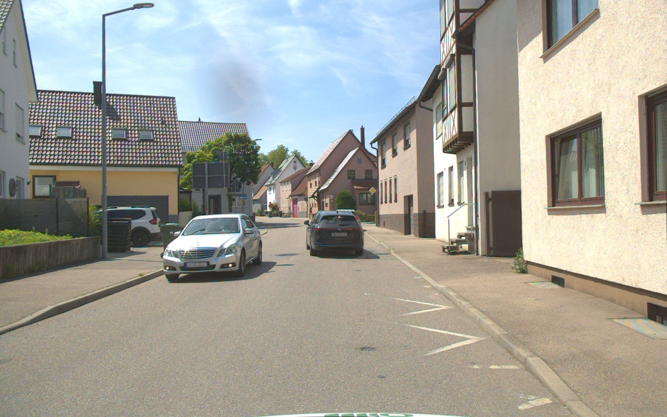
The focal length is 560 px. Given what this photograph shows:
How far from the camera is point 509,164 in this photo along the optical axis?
659 inches

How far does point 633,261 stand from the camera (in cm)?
754

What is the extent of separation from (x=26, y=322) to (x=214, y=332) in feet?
10.8

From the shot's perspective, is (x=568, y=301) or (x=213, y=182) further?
(x=213, y=182)

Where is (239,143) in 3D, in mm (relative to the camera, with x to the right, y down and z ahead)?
(-9099, -5346, 51129)

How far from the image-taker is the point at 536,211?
11572 millimetres

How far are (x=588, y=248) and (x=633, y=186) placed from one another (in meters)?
1.72

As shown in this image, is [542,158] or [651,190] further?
[542,158]

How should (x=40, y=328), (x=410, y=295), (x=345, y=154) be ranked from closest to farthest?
(x=40, y=328)
(x=410, y=295)
(x=345, y=154)

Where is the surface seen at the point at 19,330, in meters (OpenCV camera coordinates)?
(-4.53, 1.69, 7.95)

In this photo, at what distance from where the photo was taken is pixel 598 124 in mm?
8804

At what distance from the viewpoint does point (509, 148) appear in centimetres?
1675

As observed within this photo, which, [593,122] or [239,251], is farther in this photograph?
[239,251]

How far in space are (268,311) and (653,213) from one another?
5.41m

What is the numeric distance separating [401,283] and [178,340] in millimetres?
5888

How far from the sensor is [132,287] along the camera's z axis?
12.2 m

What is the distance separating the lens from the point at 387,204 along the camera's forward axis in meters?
38.3

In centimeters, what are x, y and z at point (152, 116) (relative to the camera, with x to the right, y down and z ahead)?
(-1182, -538, 3558)

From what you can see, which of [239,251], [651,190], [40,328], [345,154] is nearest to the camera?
[651,190]

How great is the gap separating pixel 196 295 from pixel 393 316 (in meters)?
4.32

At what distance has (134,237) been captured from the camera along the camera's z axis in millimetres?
23781

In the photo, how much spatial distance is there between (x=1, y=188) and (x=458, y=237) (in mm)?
17478

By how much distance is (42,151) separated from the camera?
31.0 metres
